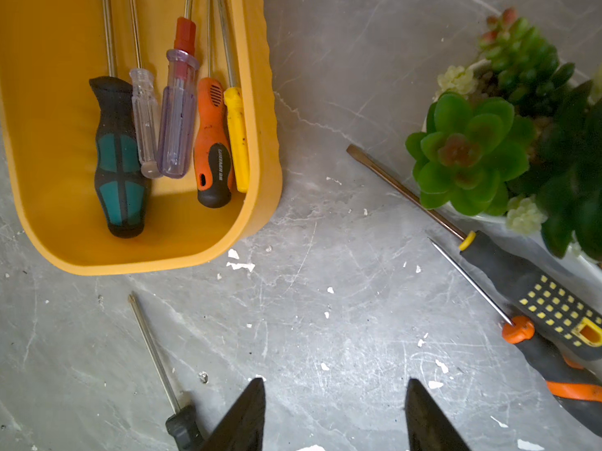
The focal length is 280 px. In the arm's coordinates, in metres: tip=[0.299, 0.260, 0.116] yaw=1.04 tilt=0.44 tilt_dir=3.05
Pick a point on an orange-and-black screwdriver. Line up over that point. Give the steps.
Orange-and-black screwdriver: pixel (578, 390)
Going straight down, the gripper lands at: (355, 296)
Gap right in the image: about 0.133 m
Gap up in the image: about -0.038 m
Image right, in the arm's axes = (cos(yaw), sin(yaw)) = (cos(1.04), sin(1.04)) = (0.506, 0.862)
Image up, in the arm's axes = (-sin(yaw), cos(yaw)) = (-0.862, 0.506)
Move = gap right * image right + gap up * image up = 0.133 * (0.506, 0.862) + (-0.038) * (-0.862, 0.506) = (0.100, 0.095) m
New position = tip + move = (0.299, 0.260) + (0.100, 0.095) = (0.399, 0.355) m
Distance to move = sqrt(0.100^2 + 0.095^2) = 0.138 m
Lined up already (within 0.02 m)? 0.138 >= 0.02, so no
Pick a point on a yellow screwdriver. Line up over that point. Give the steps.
Yellow screwdriver: pixel (232, 95)
Going straight down, the gripper lands at: (355, 296)
Gap right in the image: about -0.090 m
Gap up in the image: about 0.136 m
Image right, in the arm's axes = (cos(yaw), sin(yaw)) = (cos(1.04), sin(1.04)) = (0.506, 0.862)
Image up, in the arm's axes = (-sin(yaw), cos(yaw)) = (-0.862, 0.506)
Move = gap right * image right + gap up * image up = -0.090 * (0.506, 0.862) + 0.136 * (-0.862, 0.506) = (-0.163, -0.009) m
New position = tip + move = (0.299, 0.260) + (-0.163, -0.009) = (0.136, 0.251) m
Distance to move = sqrt((-0.163)^2 + (-0.009)^2) = 0.163 m
Lined up already (within 0.02 m)? 0.163 >= 0.02, so no
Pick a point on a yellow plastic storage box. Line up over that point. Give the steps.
Yellow plastic storage box: pixel (46, 26)
Going straight down, the gripper lands at: (355, 296)
Gap right in the image: about -0.221 m
Gap up in the image: about 0.179 m
Image right, in the arm's axes = (cos(yaw), sin(yaw)) = (cos(1.04), sin(1.04)) = (0.506, 0.862)
Image up, in the arm's axes = (-sin(yaw), cos(yaw)) = (-0.862, 0.506)
Move = gap right * image right + gap up * image up = -0.221 * (0.506, 0.862) + 0.179 * (-0.862, 0.506) = (-0.266, -0.100) m
New position = tip + move = (0.299, 0.260) + (-0.266, -0.100) = (0.033, 0.160) m
Distance to move = sqrt((-0.266)^2 + (-0.100)^2) = 0.284 m
Lined up already (within 0.02 m)? 0.284 >= 0.02, so no
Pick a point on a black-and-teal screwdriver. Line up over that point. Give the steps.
Black-and-teal screwdriver: pixel (120, 183)
Going straight down, the gripper lands at: (355, 296)
Gap right in the image: about -0.174 m
Gap up in the image: about 0.077 m
Image right, in the arm's axes = (cos(yaw), sin(yaw)) = (cos(1.04), sin(1.04)) = (0.506, 0.862)
Image up, in the arm's axes = (-sin(yaw), cos(yaw)) = (-0.862, 0.506)
Move = gap right * image right + gap up * image up = -0.174 * (0.506, 0.862) + 0.077 * (-0.862, 0.506) = (-0.154, -0.111) m
New position = tip + move = (0.299, 0.260) + (-0.154, -0.111) = (0.145, 0.149) m
Distance to move = sqrt((-0.154)^2 + (-0.111)^2) = 0.190 m
Lined up already (within 0.02 m)? 0.190 >= 0.02, so no
